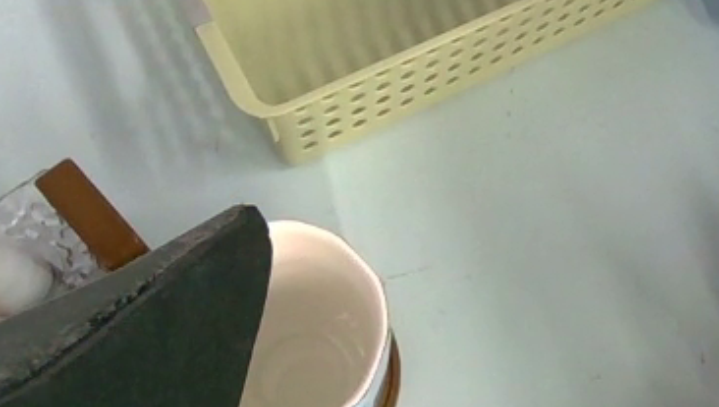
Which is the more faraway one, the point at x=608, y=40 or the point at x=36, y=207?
The point at x=608, y=40
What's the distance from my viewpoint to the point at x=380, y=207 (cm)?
Approx. 48.6 cm
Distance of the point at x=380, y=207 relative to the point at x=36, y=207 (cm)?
Approx. 17.1 cm
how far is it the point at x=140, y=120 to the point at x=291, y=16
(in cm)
Approx. 10.9 cm
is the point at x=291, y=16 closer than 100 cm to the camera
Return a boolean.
True
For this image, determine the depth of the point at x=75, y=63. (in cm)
Approx. 53.3 cm
